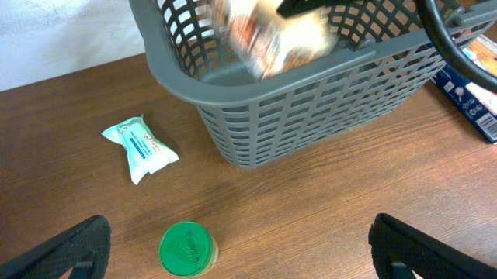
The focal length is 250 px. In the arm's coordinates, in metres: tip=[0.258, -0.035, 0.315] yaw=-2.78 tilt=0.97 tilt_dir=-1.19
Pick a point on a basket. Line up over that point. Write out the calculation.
Basket: pixel (268, 116)
Spot straight below the gripper: (253, 268)
Error right in the image ≈ 0.017 m
Error up in the image ≈ 0.126 m
Image right, in the arm's axes = (cos(yaw), sin(yaw)) = (cos(-2.78), sin(-2.78)) = (-0.935, -0.354)
Image up, in the arm's axes = (-sin(yaw), cos(yaw)) = (0.354, -0.935)
Move = error right × image right + error up × image up = 0.017 × (-0.935, -0.354) + 0.126 × (0.354, -0.935) = (0.029, -0.124) m
Goal = tip + move = (0.258, -0.035) + (0.029, -0.124) = (0.287, -0.159) m
Distance to move = √(0.029² + (-0.124)²) = 0.127 m
Lined up already (within 0.02 m)? 0.127 ≥ 0.02, so no
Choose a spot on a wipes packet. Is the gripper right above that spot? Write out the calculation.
Wipes packet: pixel (151, 155)
Spot straight below the gripper: (253, 268)
Error right in the image ≈ -0.179 m
Error up in the image ≈ 0.175 m
Image right, in the arm's axes = (cos(yaw), sin(yaw)) = (cos(-2.78), sin(-2.78)) = (-0.935, -0.354)
Image up, in the arm's axes = (-sin(yaw), cos(yaw)) = (0.354, -0.935)
Move = error right × image right + error up × image up = -0.179 × (-0.935, -0.354) + 0.175 × (0.354, -0.935) = (0.229, -0.100) m
Goal = tip + move = (0.258, -0.035) + (0.229, -0.100) = (0.487, -0.135) m
Distance to move = √(0.229² + (-0.100)²) = 0.250 m
Lined up (within 0.02 m)? 0.250 ≥ 0.02, so no
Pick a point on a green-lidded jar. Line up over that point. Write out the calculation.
Green-lidded jar: pixel (189, 250)
Spot straight below the gripper: (253, 268)
Error right in the image ≈ -0.079 m
Error up in the image ≈ 0.016 m
Image right, in the arm's axes = (cos(yaw), sin(yaw)) = (cos(-2.78), sin(-2.78)) = (-0.935, -0.354)
Image up, in the arm's axes = (-sin(yaw), cos(yaw)) = (0.354, -0.935)
Move = error right × image right + error up × image up = -0.079 × (-0.935, -0.354) + 0.016 × (0.354, -0.935) = (0.080, 0.013) m
Goal = tip + move = (0.258, -0.035) + (0.080, 0.013) = (0.338, -0.022) m
Distance to move = √(0.080² + 0.013²) = 0.081 m
Lined up already (within 0.02 m)? 0.081 ≥ 0.02, so no
